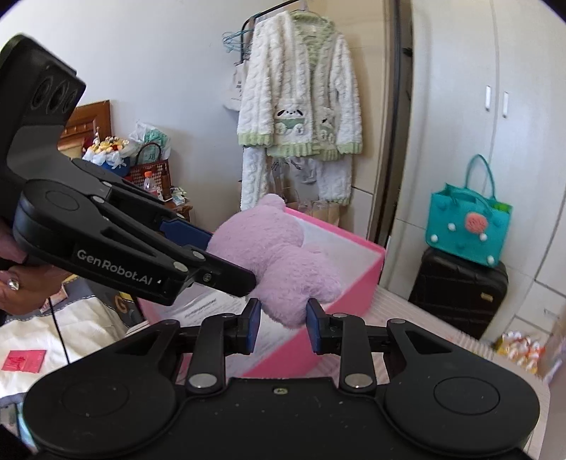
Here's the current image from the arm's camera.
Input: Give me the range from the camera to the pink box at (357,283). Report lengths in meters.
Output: about 0.285 m
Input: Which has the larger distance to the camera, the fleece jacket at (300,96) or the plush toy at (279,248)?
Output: the fleece jacket
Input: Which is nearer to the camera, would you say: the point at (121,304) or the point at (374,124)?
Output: the point at (121,304)
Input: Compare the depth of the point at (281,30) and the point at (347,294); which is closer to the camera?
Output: the point at (347,294)
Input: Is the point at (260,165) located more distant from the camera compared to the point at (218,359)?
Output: yes
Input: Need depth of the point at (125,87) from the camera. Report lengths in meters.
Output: about 1.001 m
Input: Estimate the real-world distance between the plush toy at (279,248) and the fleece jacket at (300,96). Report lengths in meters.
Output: about 0.959 m
